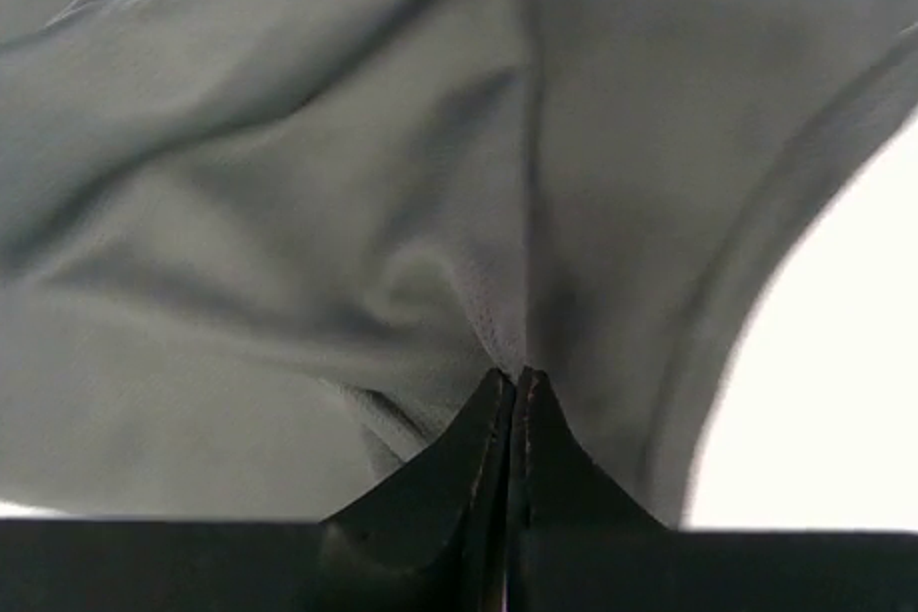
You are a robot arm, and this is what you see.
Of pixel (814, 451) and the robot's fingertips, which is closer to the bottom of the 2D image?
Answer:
Pixel (814, 451) is nearer the bottom of the 2D image than the robot's fingertips.
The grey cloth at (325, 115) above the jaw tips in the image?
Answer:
Yes.
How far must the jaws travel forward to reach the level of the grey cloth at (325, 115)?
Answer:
Still 5.2 centimetres.
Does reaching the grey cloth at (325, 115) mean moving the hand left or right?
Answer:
Going by the photo, left.
